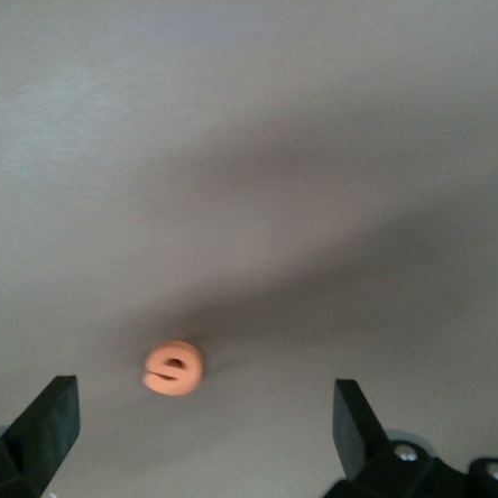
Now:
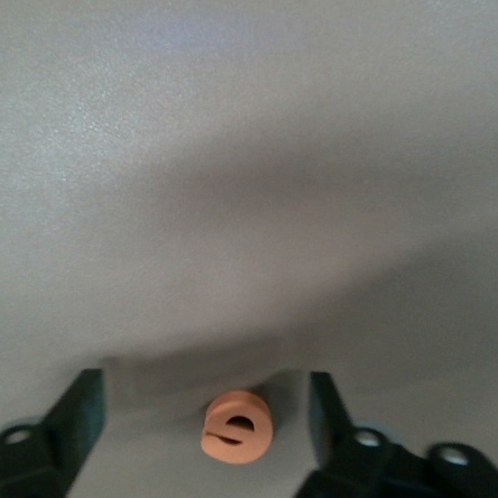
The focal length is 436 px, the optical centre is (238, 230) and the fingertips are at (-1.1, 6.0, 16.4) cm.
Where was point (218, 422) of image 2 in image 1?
[157, 363]
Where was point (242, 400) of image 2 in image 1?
[176, 347]
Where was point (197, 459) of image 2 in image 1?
[144, 393]
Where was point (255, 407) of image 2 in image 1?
[189, 353]
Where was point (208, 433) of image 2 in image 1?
[148, 372]
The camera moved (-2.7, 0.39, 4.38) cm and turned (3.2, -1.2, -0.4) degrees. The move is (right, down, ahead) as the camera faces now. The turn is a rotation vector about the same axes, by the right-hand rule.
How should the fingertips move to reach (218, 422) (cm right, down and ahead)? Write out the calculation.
Match in image 1: (157, 363)
Lens distortion: small
Corrected for the turn = (157, 363) rotated by (-3.2, 1.2, 0.4) degrees = (164, 389)
Parallax in x = 164 - 218 = -54 px
Pixels from centre = 164 - 238 = -74 px
Depth = (focal length · move right - pixels from centre · move ahead) / parallax = (436 · (-2.7) - (-74) · 4.38) / (-54) = (-1177.2 - (-324.12)) / (-54) = -853.08 / (-54) = 15.8 cm
Right of the camera = (x - centre x) · depth / focal length = (218 - 238) · 15.8 / 436 = -0.7 cm
Down from the camera = (y - centre y) · depth / focal length = (422 - 230) · 15.8 / 436 = 7.0 cm
From the fingertips = (right, down, depth) - fingertips = (-0.7, 7.0, 15.8) - (-1.1, 6.0, 16.4) = (0.4, 1.0, -0.6) cm
Between the fingers? maybe
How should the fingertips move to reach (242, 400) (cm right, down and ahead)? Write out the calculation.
Match in image 1: (176, 347)
Lens distortion: small
Corrected for the turn = (176, 347) rotated by (-3.2, 1.2, 0.4) degrees = (183, 373)
Parallax in x = 183 - 242 = -59 px
Pixels from centre = 183 - 238 = -55 px
Depth = (focal length · move right - pixels from centre · move ahead) / parallax = (436 · (-2.7) - (-55) · 4.38) / (-59) = (-1177.2 - (-240.9)) / (-59) = -936.3 / (-59) = 15.9 cm
Right of the camera = (x - centre x) · depth / focal length = (242 - 238) · 15.9 / 436 = 0.1 cm
Down from the camera = (y - centre y) · depth / focal length = (400 - 230) · 15.9 / 436 = 6.2 cm
From the fingertips = (right, down, depth) - fingertips = (0.1, 6.2, 15.9) - (-1.1, 6.0, 16.4) = (1.2, 0.2, -0.5) cm
Between the fingers? yes
